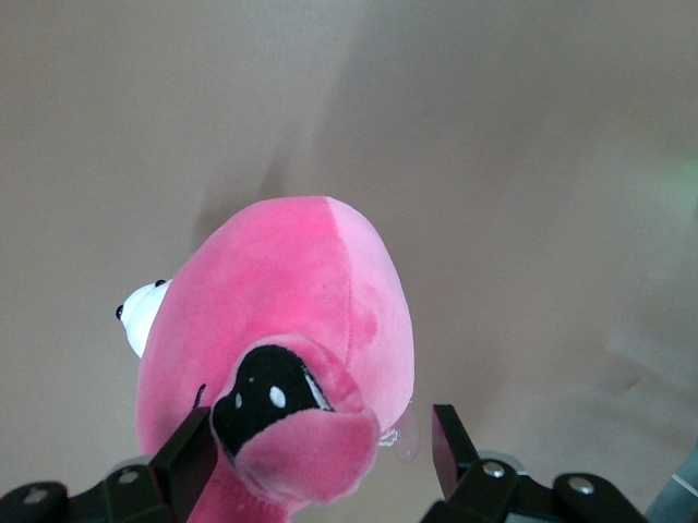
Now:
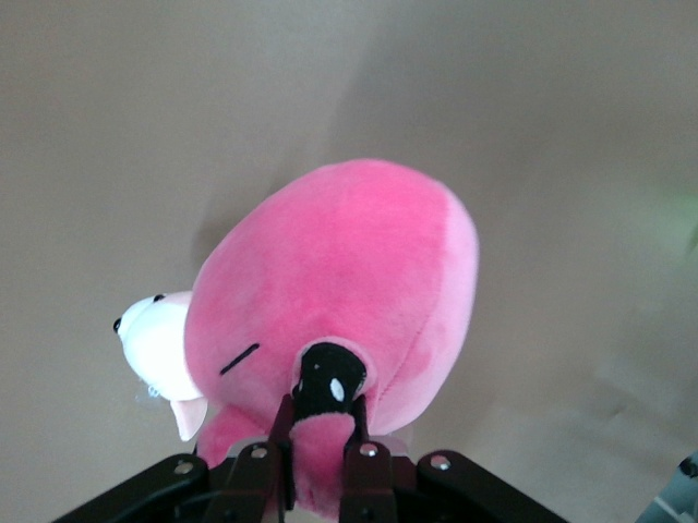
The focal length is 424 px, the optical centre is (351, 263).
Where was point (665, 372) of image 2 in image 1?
[679, 342]
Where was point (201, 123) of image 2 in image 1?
[195, 109]
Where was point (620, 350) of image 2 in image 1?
[631, 321]
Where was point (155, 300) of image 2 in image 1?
[156, 285]
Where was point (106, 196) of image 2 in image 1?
[104, 188]
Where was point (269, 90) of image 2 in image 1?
[262, 72]
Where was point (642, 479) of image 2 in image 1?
[661, 454]
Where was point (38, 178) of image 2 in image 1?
[36, 172]
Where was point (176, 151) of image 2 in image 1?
[171, 139]
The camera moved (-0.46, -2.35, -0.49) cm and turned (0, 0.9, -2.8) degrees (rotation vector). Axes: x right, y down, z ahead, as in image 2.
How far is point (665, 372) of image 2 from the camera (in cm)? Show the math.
In image 1: (679, 342)
Lens distortion: small
Without the rotation = (679, 342) rotated by (0, -0.9, 2.8) degrees = (664, 357)
Parallax in y = 357 − 372 = -15 px
Pixels from centre = 357 − 263 = 94 px
Depth = (focal length × move down − pixels from centre × move ahead) / parallax = (424 × (-2.35) − 94 × (-0.49)) / (-15) = (-996.4 − (-46.06)) / (-15) = -950.34 / (-15) = 63.4 cm
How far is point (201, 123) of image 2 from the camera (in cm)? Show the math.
In image 1: (195, 109)
Lens distortion: small
Without the rotation = (195, 109) rotated by (0, -0.9, 2.8) degrees = (195, 100)
Parallax in y = 100 − 123 = -23 px
Pixels from centre = 100 − 263 = -163 px
Depth = (focal length × move down − pixels from centre × move ahead) / parallax = (424 × (-2.35) − (-163) × (-0.49)) / (-23) = (-996.4 − 79.87) / (-23) = -1076.27 / (-23) = 46.8 cm
